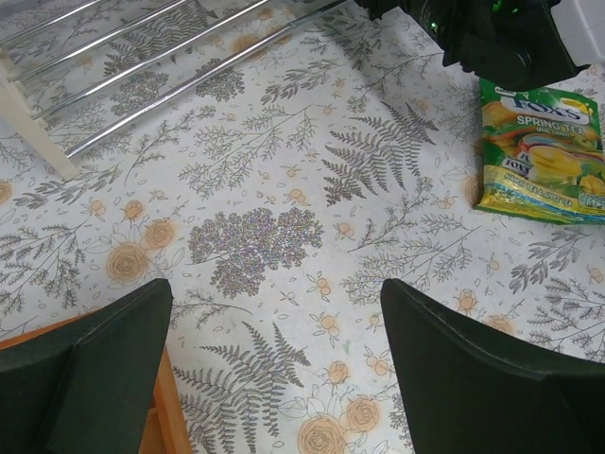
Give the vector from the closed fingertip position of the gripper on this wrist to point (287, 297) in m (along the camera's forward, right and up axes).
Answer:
(0.229, -0.005, -0.045)

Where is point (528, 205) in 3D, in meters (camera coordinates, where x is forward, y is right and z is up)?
(0.406, 0.221, 0.021)

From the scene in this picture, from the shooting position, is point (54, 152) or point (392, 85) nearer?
point (54, 152)

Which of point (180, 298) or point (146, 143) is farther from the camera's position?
point (146, 143)

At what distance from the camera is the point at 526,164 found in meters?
0.410

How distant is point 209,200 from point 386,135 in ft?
0.665

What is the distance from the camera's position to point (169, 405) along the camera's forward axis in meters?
0.308

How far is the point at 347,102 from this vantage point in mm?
461

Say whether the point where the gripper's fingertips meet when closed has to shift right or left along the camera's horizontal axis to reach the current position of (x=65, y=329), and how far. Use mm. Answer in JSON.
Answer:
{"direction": "left", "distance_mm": 46}

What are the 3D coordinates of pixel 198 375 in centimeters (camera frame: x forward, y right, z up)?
(34.8, -9.0, -13.0)

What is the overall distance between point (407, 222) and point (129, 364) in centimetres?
34.6

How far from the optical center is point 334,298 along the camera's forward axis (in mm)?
380

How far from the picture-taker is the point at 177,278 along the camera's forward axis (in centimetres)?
37.7

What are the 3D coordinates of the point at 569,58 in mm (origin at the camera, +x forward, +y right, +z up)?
(288, 184, 117)

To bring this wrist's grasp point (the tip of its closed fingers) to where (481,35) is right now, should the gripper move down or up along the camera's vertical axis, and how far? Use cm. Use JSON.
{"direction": "up", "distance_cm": 16.7}

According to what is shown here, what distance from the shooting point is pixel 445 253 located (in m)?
0.402

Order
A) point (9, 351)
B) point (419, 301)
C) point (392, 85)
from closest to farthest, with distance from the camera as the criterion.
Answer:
point (9, 351) < point (419, 301) < point (392, 85)

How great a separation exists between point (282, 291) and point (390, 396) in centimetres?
13.1

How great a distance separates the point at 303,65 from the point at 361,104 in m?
0.084

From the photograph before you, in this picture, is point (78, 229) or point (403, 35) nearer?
point (78, 229)

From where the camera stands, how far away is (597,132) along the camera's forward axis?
1.452 ft

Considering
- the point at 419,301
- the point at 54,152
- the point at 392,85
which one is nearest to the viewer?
the point at 419,301

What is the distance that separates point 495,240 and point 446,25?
207 mm

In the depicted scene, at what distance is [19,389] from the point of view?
59 mm

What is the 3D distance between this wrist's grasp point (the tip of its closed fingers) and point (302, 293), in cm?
23.5

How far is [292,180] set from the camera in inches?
16.61

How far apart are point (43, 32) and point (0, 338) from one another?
0.360m
